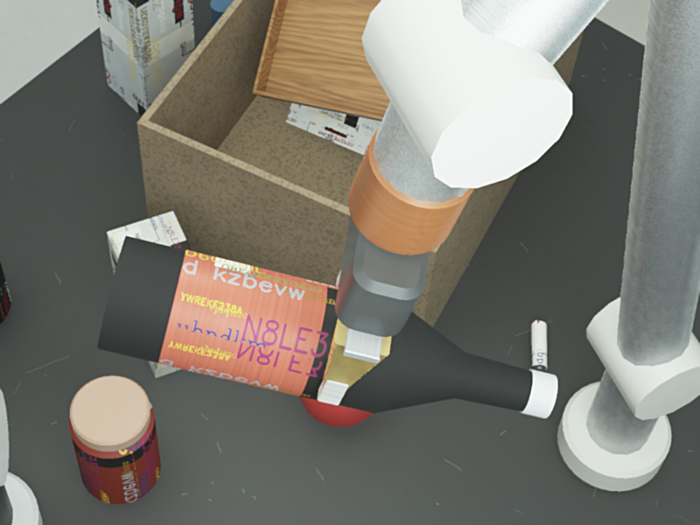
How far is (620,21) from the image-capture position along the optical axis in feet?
8.676

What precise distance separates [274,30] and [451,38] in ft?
2.457

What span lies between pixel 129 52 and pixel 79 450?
45.0cm

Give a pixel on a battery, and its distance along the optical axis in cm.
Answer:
(539, 346), 133.1 cm

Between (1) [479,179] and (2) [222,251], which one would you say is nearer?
(1) [479,179]

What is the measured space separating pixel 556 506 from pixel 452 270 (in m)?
0.240

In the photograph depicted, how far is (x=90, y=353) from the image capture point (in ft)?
4.321

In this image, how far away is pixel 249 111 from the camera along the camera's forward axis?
4.903ft

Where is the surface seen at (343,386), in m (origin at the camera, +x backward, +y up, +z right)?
(-0.866, -0.077, -0.004)

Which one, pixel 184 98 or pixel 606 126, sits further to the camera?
pixel 606 126

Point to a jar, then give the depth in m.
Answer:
(115, 439), 1.139 m

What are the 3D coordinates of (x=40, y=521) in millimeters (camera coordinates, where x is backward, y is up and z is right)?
(-1200, -224, -268)

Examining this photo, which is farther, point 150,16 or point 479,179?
point 150,16

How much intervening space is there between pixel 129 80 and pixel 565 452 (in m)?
0.593

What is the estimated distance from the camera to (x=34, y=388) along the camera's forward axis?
129.3cm

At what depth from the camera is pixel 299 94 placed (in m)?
1.376

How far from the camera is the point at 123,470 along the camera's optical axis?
1173 mm

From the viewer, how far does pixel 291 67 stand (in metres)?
1.382

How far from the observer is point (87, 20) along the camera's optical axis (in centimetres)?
257.5
